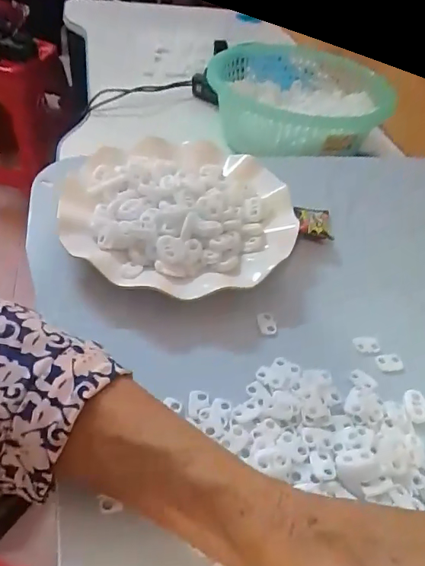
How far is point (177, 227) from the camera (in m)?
0.353
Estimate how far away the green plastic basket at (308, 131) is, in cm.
59.4
